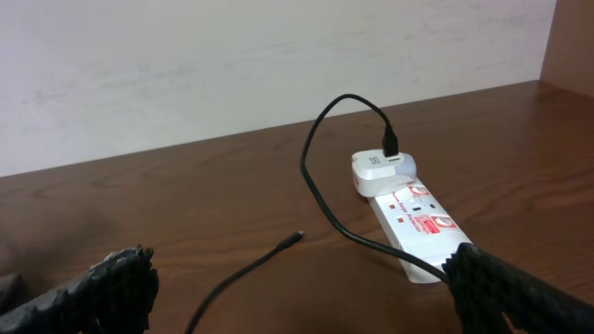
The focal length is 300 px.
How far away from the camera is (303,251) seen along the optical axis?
32.2 cm

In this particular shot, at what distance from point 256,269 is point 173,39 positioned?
0.421 m

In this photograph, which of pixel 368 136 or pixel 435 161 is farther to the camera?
pixel 368 136

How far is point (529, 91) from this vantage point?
1.882ft

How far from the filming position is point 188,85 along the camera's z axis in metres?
0.558

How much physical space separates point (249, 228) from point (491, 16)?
0.579 meters

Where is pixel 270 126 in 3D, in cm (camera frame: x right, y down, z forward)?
(-4.8, -7.9, 61.6)

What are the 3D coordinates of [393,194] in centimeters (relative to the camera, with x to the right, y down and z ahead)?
(11.0, 3.2, 33.2)

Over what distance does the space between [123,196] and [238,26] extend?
0.342m

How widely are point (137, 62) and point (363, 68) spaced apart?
41.1cm

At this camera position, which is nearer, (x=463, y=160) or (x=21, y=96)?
(x=463, y=160)

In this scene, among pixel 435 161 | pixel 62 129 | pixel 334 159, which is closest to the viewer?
pixel 435 161

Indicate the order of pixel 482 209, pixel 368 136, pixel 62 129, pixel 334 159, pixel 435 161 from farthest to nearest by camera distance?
pixel 62 129 → pixel 368 136 → pixel 334 159 → pixel 435 161 → pixel 482 209

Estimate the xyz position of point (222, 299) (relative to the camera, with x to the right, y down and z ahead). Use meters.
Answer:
(-0.069, 0.129, 0.289)

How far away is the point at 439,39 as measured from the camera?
1.848ft

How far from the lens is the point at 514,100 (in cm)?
54.9

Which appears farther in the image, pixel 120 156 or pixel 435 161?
pixel 120 156

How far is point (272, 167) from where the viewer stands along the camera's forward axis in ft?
1.589

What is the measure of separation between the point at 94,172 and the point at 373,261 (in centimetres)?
54.8

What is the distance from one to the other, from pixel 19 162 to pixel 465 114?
867mm

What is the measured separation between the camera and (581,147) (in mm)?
400

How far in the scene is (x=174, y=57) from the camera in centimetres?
53.2

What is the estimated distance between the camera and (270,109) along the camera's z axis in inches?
23.44
